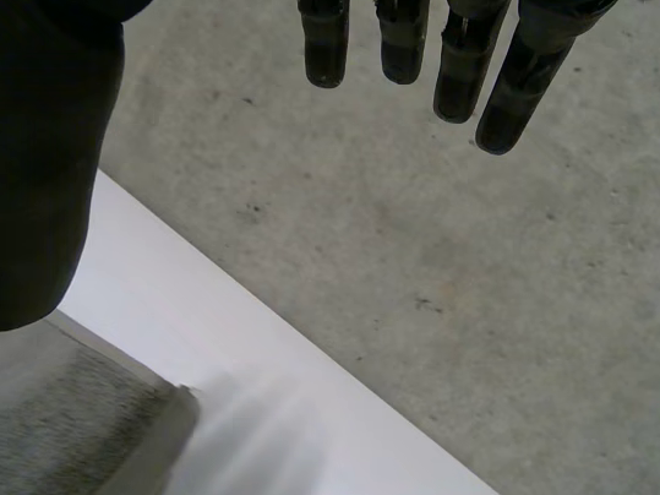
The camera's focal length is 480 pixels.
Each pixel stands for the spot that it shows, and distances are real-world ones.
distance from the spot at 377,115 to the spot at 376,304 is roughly 19.4 cm
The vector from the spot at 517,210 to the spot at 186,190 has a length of 35.2 cm.
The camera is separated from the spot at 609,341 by 46.3 cm.
